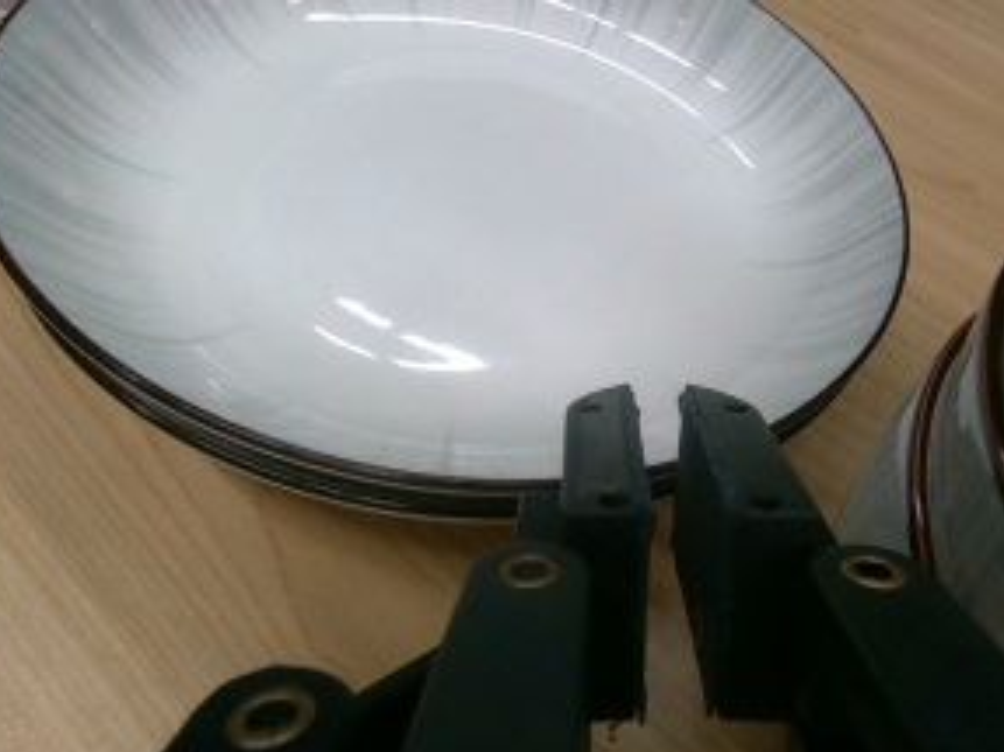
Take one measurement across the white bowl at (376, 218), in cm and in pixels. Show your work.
Actual size ≈ 15.7 cm
Edge pixels: (1, 251), (904, 251)
Size in the image = 904 − 1 = 903 px
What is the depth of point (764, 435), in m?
0.090
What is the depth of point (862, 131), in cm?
17.6
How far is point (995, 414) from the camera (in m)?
0.073
